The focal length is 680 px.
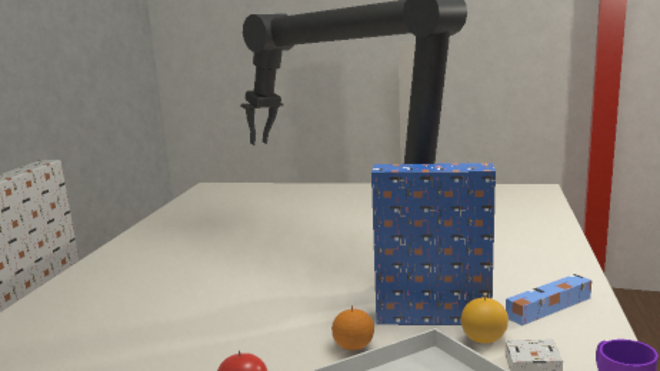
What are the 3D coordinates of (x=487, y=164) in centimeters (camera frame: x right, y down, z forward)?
(27.3, -3.6, 115.1)

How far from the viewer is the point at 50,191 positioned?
2.078m

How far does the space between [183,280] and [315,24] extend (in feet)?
1.964

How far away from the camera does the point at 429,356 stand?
3.530 ft

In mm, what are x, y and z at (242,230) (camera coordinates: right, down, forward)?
(-224, 119, 1798)

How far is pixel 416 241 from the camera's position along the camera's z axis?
1.156m

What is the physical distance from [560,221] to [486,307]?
0.738 meters

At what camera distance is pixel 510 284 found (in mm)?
1346

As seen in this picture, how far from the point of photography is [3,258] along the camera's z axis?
6.136ft

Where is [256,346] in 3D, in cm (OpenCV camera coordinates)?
(-12.3, 27.4, 115.9)

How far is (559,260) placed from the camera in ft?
4.793

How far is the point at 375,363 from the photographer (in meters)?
1.051

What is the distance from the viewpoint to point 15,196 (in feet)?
6.312

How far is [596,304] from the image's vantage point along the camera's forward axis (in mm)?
1228
